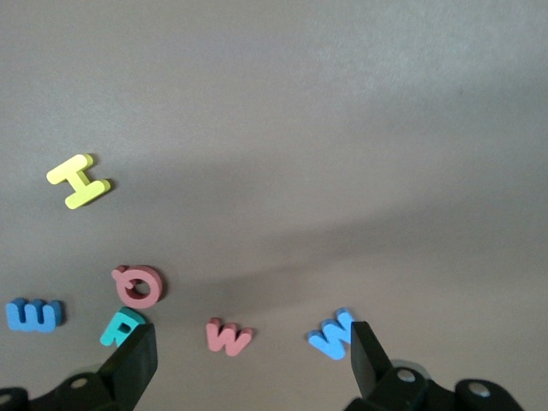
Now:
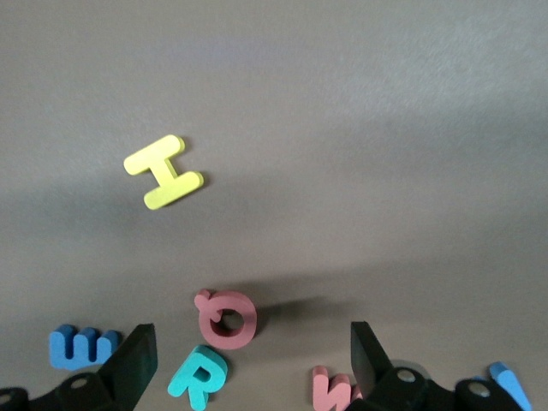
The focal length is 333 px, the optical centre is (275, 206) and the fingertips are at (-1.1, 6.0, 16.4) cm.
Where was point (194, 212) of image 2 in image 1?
[108, 209]
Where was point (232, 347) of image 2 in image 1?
[143, 306]
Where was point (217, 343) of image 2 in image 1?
[132, 304]
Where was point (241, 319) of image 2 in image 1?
[148, 286]
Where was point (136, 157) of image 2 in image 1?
[55, 171]
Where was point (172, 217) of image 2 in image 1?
[90, 213]
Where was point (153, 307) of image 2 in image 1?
[85, 280]
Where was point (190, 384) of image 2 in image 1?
[116, 335]
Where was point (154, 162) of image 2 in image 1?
[69, 174]
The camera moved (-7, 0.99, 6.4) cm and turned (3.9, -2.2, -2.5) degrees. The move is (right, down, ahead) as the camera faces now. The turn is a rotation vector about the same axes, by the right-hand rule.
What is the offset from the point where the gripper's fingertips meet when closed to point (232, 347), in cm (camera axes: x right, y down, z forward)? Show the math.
Match in image 1: (143, 306)
Lens distortion: small
With the camera's turn undone = (143, 306) rotated by (-3.9, 2.2, 2.5) degrees = (150, 324)
Parallax in x = 150 - 232 = -82 px
Pixels from centre = 150 - 275 = -125 px
Depth = (focal length * move right - pixels from centre * move ahead) / parallax = (333 * (-7) - (-125) * 6.4) / (-82) = (-2331 - (-800)) / (-82) = -1531 / (-82) = 18.7 cm
Right of the camera = (x - centre x) * depth / focal length = (232 - 275) * 18.7 / 333 = -2.4 cm
Down from the camera = (y - centre y) * depth / focal length = (347 - 206) * 18.7 / 333 = 7.9 cm
Offset = (right, down, depth) - fingertips = (-2.4, 7.9, 18.7) - (-1.1, 6.0, 16.4) = (-1.3, 1.9, 2.3) cm
Between the fingers? no
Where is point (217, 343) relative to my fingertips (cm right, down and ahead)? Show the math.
Match in image 1: (132, 304)
Lens distortion: small
With the camera's turn undone = (132, 304) rotated by (-3.9, 2.2, 2.5) degrees = (139, 321)
Parallax in x = 139 - 217 = -78 px
Pixels from centre = 139 - 275 = -136 px
Depth = (focal length * move right - pixels from centre * move ahead) / parallax = (333 * (-7) - (-136) * 6.4) / (-78) = (-2331 - (-870.4)) / (-78) = -1460.6 / (-78) = 18.7 cm
Right of the camera = (x - centre x) * depth / focal length = (217 - 275) * 18.7 / 333 = -3.3 cm
Down from the camera = (y - centre y) * depth / focal length = (343 - 206) * 18.7 / 333 = 7.7 cm
Offset = (right, down, depth) - fingertips = (-3.3, 7.7, 18.7) - (-1.1, 6.0, 16.4) = (-2.2, 1.7, 2.3) cm
Between the fingers? no
